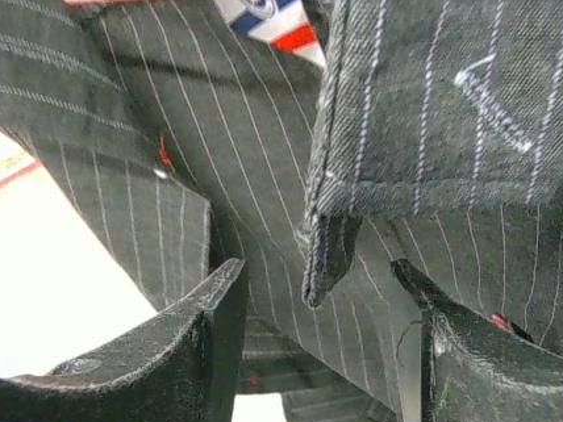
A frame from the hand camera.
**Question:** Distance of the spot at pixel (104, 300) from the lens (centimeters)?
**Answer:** 35.6 centimeters

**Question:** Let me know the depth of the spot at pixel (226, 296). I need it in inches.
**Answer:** 4.6 inches

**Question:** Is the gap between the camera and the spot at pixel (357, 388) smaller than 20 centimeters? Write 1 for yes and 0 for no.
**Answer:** 0

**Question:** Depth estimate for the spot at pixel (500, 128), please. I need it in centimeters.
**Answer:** 7.7 centimeters

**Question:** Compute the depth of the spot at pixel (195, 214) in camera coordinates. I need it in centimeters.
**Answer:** 21.5 centimeters

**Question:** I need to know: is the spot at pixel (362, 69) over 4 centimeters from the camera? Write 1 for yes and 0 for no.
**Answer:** 1

